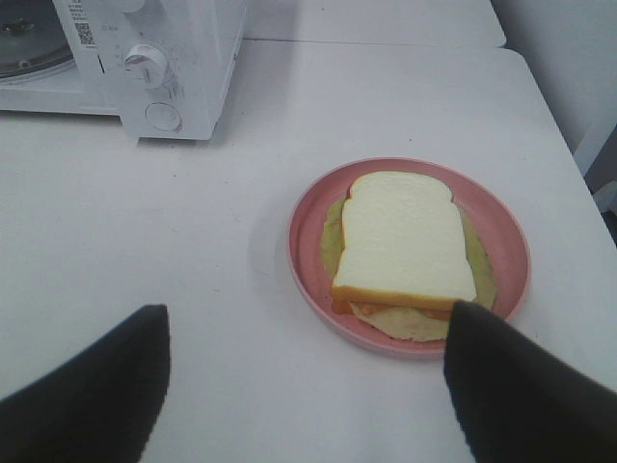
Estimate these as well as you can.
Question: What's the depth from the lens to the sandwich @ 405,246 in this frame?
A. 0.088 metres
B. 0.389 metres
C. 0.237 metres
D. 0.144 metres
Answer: B

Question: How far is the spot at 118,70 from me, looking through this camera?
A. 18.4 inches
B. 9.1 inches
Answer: A

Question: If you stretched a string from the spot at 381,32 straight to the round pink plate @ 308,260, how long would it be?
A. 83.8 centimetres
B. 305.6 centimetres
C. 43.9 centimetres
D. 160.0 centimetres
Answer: C

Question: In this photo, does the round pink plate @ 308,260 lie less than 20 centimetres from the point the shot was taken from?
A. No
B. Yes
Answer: A

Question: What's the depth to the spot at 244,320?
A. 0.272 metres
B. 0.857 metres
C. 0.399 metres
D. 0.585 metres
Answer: C

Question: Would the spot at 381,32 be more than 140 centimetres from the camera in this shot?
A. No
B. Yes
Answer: A

